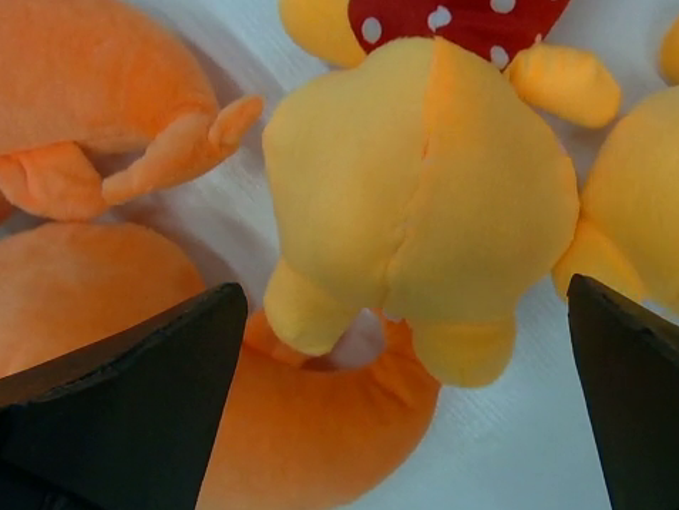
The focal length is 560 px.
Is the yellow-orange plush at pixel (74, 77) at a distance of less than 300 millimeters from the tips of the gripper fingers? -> Yep
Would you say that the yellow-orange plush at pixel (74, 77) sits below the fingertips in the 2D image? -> Nope
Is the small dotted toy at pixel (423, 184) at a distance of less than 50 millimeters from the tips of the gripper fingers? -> Yep
